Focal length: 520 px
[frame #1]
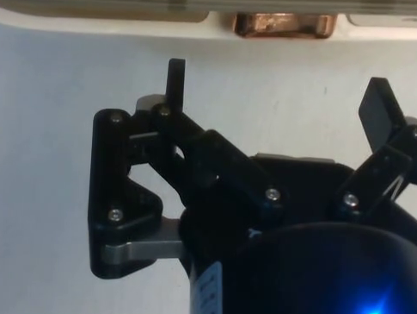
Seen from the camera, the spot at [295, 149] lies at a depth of 0.416 meters.
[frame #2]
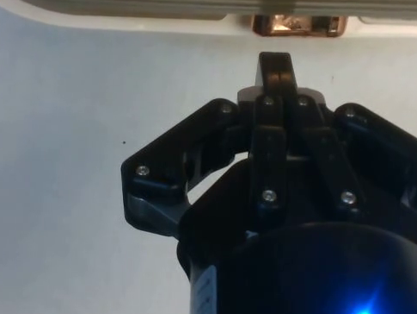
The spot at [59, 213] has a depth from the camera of 0.458 meters.
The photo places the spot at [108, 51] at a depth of 0.399 meters.
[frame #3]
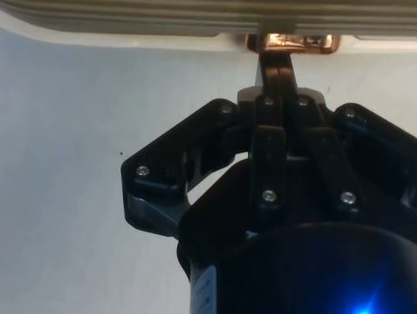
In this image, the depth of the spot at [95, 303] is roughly 0.498 meters.
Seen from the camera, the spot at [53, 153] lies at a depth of 0.429 meters.
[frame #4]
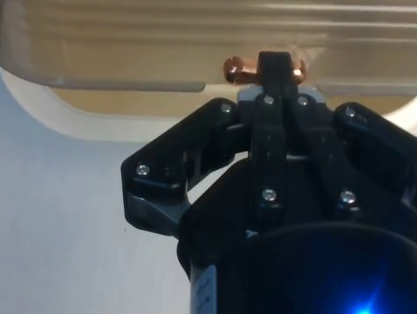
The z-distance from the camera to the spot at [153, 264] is 0.569 meters.
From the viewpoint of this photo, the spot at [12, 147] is 0.533 meters away.
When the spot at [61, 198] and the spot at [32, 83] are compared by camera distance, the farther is the spot at [61, 198].
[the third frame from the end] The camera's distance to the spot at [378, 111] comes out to 0.430 meters.
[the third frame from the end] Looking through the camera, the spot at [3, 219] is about 0.458 meters away.
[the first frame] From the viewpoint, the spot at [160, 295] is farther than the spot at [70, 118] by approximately 0.068 meters.
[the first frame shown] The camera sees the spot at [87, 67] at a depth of 0.383 meters.
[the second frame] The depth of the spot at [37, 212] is 0.456 meters.
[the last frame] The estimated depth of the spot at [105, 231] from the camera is 0.558 meters.
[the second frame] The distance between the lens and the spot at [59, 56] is 0.400 meters.
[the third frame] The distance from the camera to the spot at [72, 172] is 0.438 meters.
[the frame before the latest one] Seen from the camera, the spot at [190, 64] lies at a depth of 0.403 meters.
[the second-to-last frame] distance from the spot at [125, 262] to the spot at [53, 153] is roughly 0.122 meters
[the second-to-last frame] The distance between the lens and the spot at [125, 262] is 0.479 meters.
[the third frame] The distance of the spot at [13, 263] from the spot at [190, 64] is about 0.244 meters.
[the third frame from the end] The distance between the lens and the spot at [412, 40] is 0.406 meters.
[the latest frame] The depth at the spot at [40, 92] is 0.380 meters.
